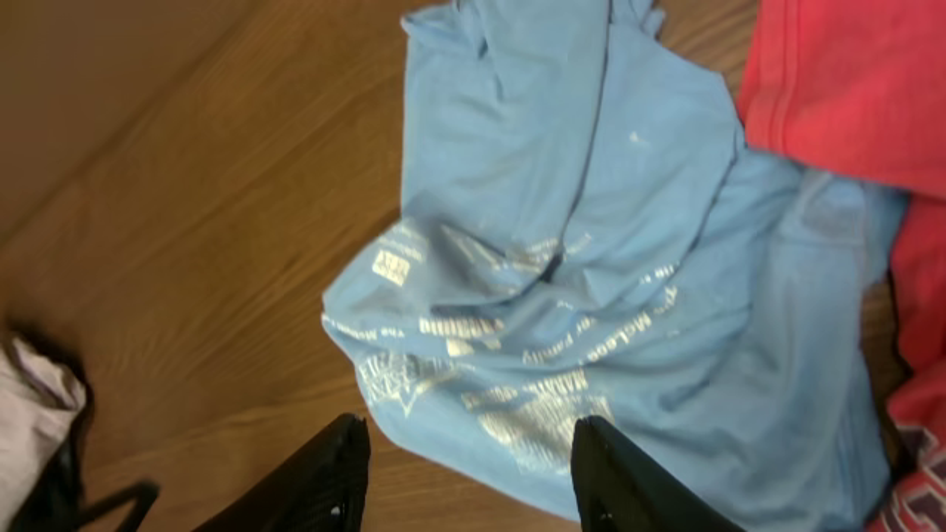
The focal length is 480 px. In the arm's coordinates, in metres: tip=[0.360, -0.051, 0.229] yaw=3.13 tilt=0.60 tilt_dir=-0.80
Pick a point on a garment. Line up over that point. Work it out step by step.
Garment: at (615, 274)
Going straight down, the gripper lands at: (631, 314)
Gap right in the picture ≈ -0.011 m
Gap up in the picture ≈ 0.026 m
Picture right, in the arm's axes = (cos(yaw), sin(yaw)) = (cos(3.13), sin(3.13)) = (-1.000, 0.012)
Picture up, in the arm's axes = (-sin(yaw), cos(yaw)) = (-0.012, -1.000)
Move = gap right * picture right + gap up * picture up = -0.011 * (-1.000, 0.012) + 0.026 * (-0.012, -1.000) = (0.011, -0.026) m
Target = tip + move = (0.360, -0.051) + (0.011, -0.026) = (0.371, -0.077) m
Length of the move = sqrt(0.011^2 + (-0.026)^2) = 0.028 m
Lined up to begin with (within 0.02 m)? 0.028 >= 0.02, so no
